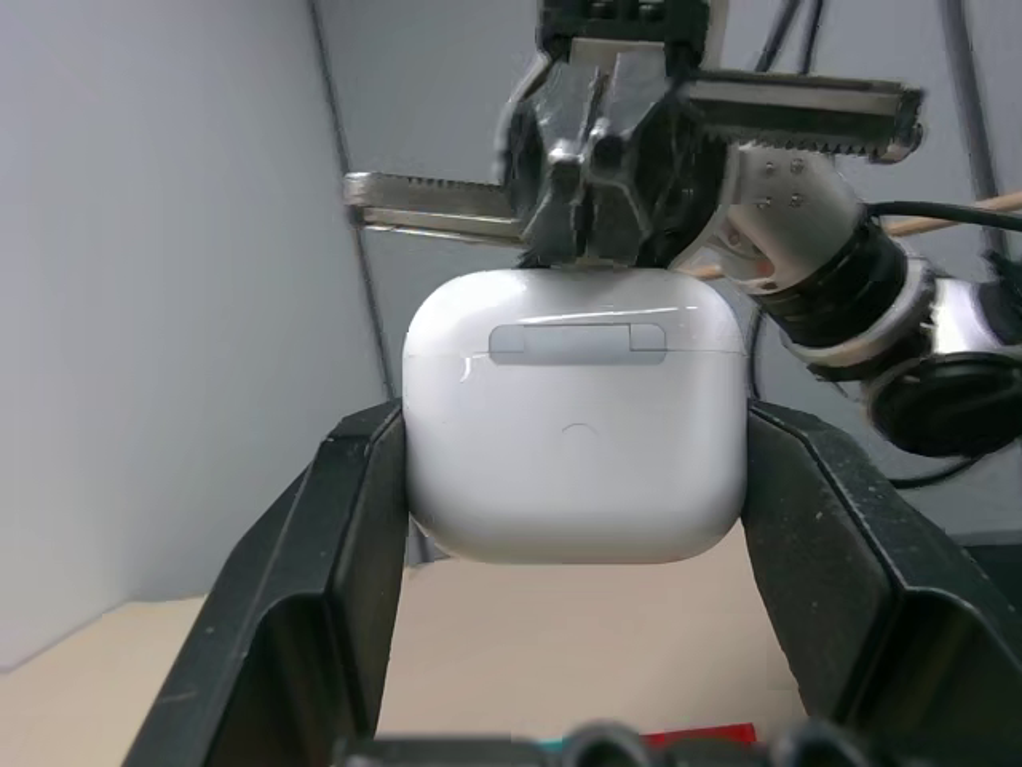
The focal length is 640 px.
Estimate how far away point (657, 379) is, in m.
0.092
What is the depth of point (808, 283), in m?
0.254
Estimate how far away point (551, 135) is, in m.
0.089
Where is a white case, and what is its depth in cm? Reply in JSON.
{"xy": [575, 419], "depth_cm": 9.2}
